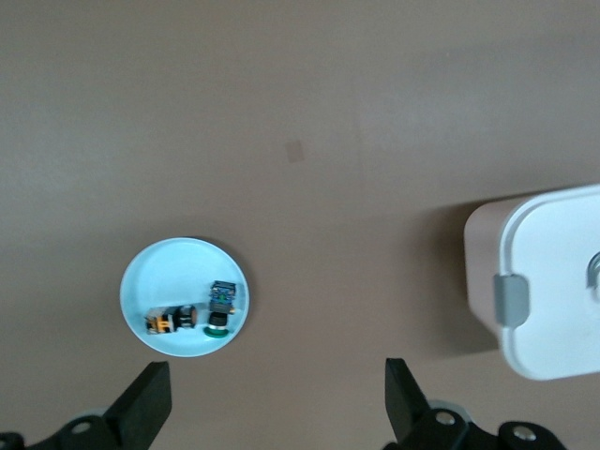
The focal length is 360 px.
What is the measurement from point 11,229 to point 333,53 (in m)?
0.520

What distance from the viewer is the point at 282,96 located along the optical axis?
1.681 feet

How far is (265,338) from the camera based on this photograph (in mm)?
568

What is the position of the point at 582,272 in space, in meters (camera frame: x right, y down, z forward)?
(0.328, 0.051, 0.422)

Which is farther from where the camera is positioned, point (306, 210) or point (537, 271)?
point (306, 210)

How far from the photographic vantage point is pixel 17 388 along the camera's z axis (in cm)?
55.0

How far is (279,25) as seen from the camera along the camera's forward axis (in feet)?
1.633

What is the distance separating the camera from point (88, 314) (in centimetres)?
54.1

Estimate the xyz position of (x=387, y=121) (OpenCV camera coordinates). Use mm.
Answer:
(123, -157, 529)

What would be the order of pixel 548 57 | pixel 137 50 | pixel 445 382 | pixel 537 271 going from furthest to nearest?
pixel 445 382
pixel 548 57
pixel 137 50
pixel 537 271

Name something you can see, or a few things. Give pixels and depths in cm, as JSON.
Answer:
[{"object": "green-capped switch", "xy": [217, 326], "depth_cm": 52.9}, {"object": "light blue plate", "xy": [164, 276], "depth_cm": 54.0}, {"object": "white box", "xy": [548, 282], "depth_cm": 42.1}, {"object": "orange switch", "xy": [170, 322], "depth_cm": 51.4}]

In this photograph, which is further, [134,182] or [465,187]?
[465,187]

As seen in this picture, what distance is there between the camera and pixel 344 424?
603mm

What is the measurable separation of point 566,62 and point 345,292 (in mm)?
477

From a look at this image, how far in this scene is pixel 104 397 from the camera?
0.564 m

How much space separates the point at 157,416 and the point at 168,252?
0.424 metres

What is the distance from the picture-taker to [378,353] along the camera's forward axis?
58.7cm

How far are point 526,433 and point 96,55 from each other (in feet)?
1.943
